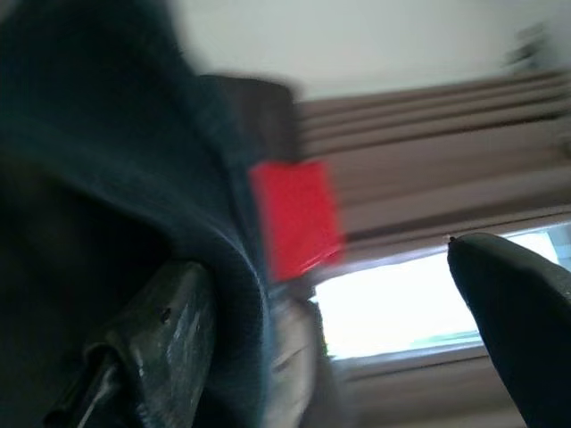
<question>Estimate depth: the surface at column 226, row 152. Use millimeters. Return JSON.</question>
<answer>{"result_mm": 93}</answer>
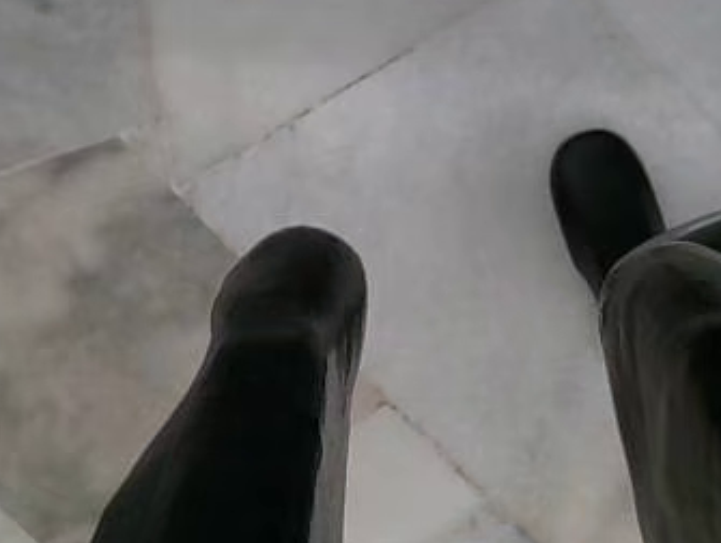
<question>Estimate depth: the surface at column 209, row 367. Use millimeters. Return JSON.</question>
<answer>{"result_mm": 78}</answer>
